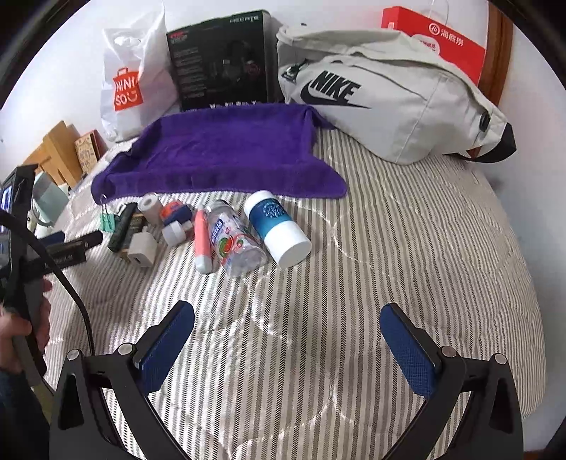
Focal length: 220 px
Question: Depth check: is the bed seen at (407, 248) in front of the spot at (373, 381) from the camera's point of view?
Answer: no

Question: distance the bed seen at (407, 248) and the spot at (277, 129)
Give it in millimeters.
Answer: Just about 281 millimeters.

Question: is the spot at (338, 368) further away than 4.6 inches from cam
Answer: yes

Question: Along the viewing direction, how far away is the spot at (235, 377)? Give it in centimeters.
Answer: 14.4 centimeters or so.

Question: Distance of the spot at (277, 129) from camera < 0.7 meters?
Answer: yes

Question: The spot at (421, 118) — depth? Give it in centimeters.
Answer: The spot at (421, 118) sits about 21.3 centimeters away.

